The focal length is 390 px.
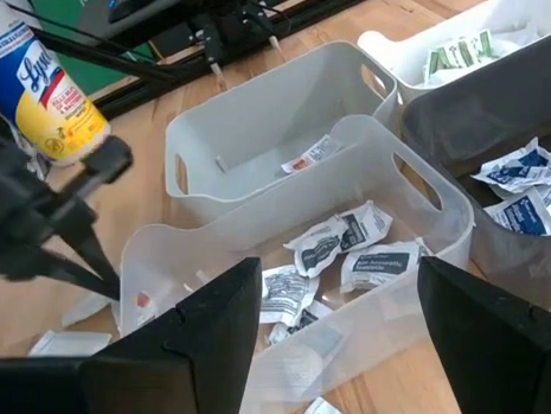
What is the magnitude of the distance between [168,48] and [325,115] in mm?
679

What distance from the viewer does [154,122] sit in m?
0.61

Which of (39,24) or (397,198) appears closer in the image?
(397,198)

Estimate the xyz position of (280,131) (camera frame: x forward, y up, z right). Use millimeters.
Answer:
(413, 81, 6)

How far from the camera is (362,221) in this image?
294mm

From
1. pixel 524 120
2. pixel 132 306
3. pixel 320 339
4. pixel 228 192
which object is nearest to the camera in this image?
pixel 320 339

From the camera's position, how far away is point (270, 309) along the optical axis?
0.862ft

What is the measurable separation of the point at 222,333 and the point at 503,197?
249 millimetres

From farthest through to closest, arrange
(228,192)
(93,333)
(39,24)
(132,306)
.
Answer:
(39,24) → (228,192) → (93,333) → (132,306)

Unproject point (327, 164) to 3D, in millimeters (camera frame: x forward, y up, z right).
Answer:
(285, 32, 39)

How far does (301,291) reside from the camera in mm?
265

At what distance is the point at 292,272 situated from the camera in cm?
28.1

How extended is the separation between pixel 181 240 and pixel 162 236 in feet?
0.05

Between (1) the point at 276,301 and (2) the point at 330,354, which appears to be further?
(1) the point at 276,301

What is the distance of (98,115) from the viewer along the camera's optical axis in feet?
2.08

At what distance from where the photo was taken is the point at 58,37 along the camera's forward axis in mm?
620

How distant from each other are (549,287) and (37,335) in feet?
1.36

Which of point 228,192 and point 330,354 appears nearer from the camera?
point 330,354

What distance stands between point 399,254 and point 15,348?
35.6 cm

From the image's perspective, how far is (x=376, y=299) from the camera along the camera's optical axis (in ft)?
0.57

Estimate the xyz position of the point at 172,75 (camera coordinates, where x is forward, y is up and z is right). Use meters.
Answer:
(0.666, 0.223, -0.172)

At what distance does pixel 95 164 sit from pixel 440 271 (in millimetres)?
283

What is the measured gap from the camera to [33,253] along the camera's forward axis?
0.29 meters
